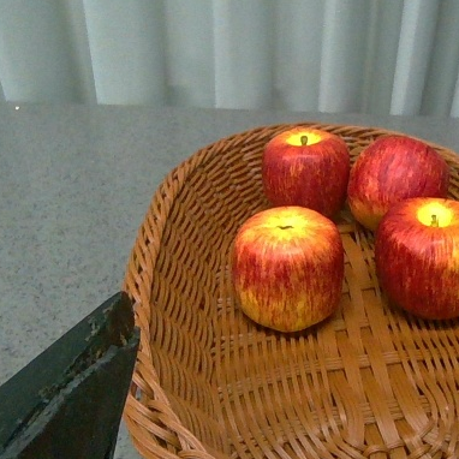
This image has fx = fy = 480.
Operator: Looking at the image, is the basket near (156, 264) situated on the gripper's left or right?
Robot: left
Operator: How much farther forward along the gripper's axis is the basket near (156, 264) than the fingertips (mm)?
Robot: 127
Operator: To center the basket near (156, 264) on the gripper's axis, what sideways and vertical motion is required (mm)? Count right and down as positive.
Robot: (-76, 90)
